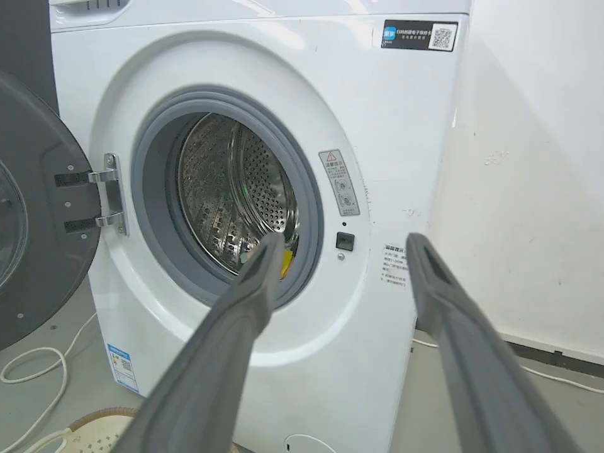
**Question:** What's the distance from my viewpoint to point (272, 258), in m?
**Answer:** 0.102 m.

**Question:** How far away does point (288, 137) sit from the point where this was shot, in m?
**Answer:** 0.381 m.

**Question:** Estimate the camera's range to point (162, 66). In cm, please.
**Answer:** 43.4 cm.

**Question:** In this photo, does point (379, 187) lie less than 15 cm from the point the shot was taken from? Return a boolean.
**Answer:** False

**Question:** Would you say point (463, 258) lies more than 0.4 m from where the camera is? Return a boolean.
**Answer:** True

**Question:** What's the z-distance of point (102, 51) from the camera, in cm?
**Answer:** 45.5 cm.

